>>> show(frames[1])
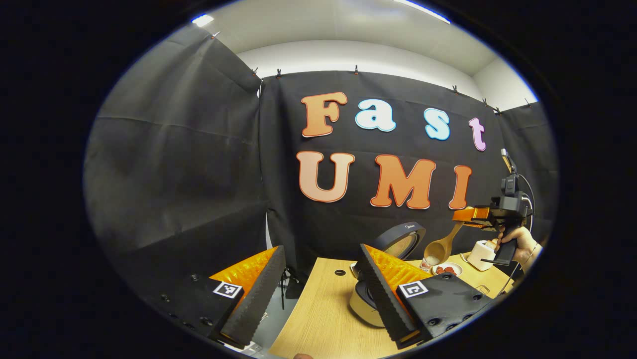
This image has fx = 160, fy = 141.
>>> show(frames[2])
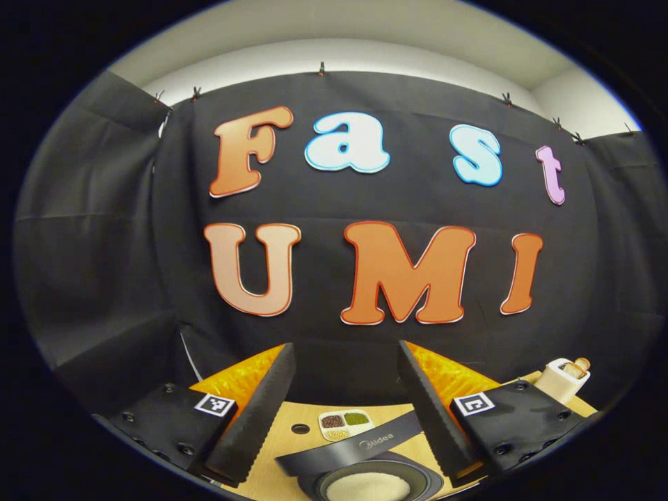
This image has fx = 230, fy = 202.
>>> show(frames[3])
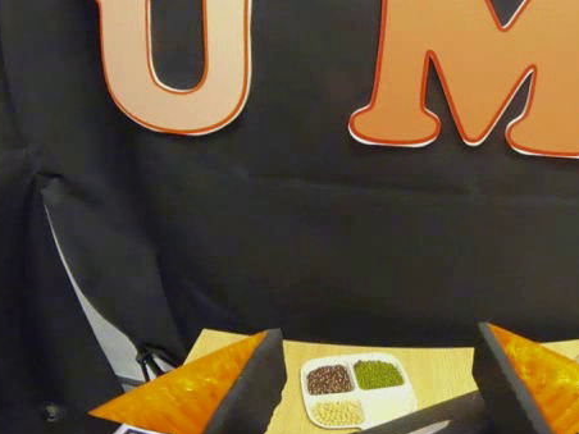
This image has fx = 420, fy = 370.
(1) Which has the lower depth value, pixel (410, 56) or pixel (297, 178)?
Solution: pixel (410, 56)
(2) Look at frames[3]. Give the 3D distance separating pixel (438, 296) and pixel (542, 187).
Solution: 26.3 centimeters
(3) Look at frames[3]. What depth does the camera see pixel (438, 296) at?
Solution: 63.1 centimeters
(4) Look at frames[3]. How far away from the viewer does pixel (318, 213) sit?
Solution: 60.5 centimeters
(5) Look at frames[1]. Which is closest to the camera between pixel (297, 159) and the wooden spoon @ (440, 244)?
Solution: the wooden spoon @ (440, 244)
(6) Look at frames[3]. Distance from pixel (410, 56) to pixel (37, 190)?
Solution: 73.3 centimeters
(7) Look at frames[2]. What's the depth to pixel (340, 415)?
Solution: 52.3 centimeters
